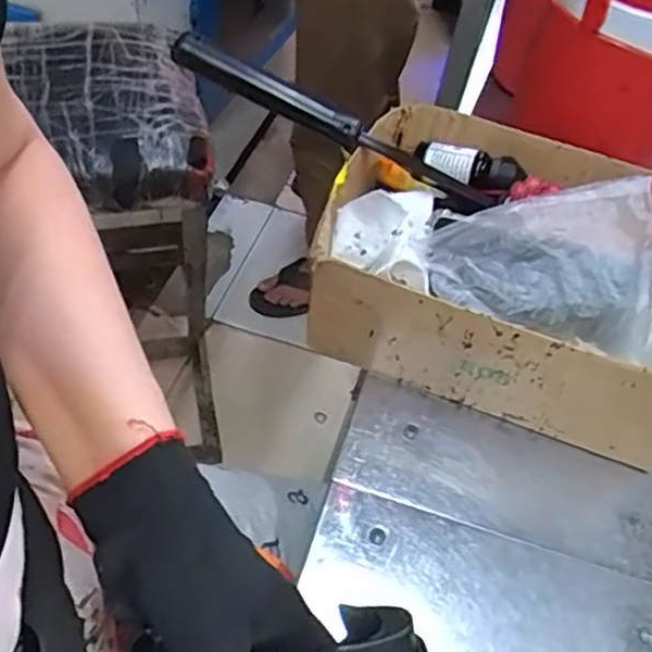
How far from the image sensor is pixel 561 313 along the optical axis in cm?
47.2

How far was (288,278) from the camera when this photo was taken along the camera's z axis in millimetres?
1472

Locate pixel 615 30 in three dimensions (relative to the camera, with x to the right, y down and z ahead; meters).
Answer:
(0.219, -0.223, 0.537)

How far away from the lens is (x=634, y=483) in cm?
49.5

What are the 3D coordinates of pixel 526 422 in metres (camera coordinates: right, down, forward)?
(0.143, 0.069, 0.507)

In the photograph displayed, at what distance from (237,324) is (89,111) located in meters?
0.749

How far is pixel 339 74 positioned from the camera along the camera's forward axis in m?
1.164

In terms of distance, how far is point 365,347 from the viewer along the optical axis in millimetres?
511

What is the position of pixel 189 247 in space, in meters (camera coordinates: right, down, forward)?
(-0.173, -0.100, 0.896)

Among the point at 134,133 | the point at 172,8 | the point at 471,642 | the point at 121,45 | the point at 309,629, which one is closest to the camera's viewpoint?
the point at 309,629

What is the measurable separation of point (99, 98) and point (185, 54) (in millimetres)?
276

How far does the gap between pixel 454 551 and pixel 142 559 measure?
0.793 feet

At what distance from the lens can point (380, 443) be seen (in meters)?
0.500

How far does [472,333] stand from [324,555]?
0.550ft

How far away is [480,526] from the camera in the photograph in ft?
1.527

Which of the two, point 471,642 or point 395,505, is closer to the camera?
point 471,642

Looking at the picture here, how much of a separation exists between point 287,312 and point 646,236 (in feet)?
3.367

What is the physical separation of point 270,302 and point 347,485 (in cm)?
101.6

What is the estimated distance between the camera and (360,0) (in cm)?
97.4

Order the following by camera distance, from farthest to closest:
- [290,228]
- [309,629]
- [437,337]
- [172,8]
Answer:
[290,228] > [172,8] > [437,337] > [309,629]

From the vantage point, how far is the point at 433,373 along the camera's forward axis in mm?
505

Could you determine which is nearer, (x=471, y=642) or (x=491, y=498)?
(x=471, y=642)
